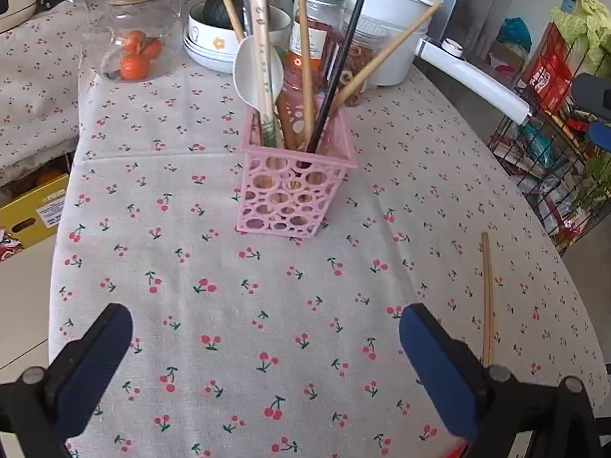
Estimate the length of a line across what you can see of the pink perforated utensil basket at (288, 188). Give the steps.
True span ≈ 6.9 cm
Opposite edges: (244, 168), (346, 175)
Apparent span = √((346 − 244)² + (175 − 168)²) = 102 px
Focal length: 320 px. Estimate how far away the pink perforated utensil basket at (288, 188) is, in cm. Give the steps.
Depth = focal length × true span / apparent span = 320 × 6.9 / 102 = 21.6 cm
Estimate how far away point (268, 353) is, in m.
0.213
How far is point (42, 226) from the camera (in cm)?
52.6
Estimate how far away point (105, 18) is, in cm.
31.9
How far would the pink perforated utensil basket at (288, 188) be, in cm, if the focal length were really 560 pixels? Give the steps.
Depth = focal length × true span / apparent span = 560 × 6.9 / 102 = 37.9 cm
